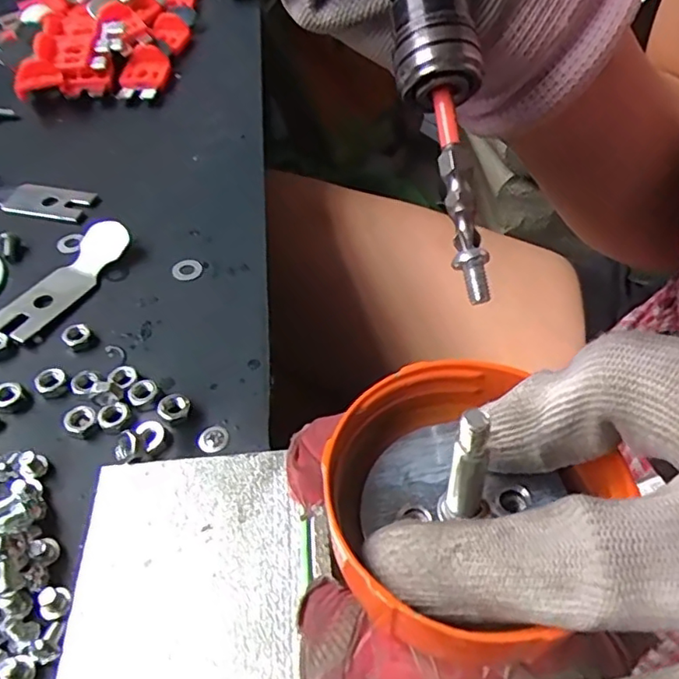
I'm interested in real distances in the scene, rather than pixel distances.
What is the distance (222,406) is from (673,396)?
13.6 cm

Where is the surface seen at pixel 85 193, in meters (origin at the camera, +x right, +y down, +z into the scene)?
(-0.118, -0.068, 0.272)

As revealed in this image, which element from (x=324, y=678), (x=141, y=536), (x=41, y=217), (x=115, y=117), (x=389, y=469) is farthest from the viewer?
(x=115, y=117)

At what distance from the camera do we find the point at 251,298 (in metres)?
0.227

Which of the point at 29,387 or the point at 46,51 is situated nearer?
the point at 29,387

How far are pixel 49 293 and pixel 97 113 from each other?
0.497ft

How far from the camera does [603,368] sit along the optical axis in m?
0.110

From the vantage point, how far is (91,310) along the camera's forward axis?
0.223 meters

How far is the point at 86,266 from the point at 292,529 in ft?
0.465

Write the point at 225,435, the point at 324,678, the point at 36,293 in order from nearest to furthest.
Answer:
the point at 324,678 → the point at 225,435 → the point at 36,293

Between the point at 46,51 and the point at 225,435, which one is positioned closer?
the point at 225,435

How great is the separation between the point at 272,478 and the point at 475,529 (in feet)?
0.263

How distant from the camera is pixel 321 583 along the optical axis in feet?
0.439

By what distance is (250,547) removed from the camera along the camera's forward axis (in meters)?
0.160

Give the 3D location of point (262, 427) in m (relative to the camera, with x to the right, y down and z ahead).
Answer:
(-0.025, 0.029, 0.193)

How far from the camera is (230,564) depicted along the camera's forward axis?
157 millimetres

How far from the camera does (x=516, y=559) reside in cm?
10.0

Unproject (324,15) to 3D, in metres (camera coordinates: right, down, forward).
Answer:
(-0.004, -0.086, 0.154)

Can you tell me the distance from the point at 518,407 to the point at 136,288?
0.536ft

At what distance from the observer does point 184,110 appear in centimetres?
32.7

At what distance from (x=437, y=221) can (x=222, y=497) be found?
293mm

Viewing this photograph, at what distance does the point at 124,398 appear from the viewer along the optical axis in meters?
0.194

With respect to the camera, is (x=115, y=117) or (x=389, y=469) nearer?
(x=389, y=469)
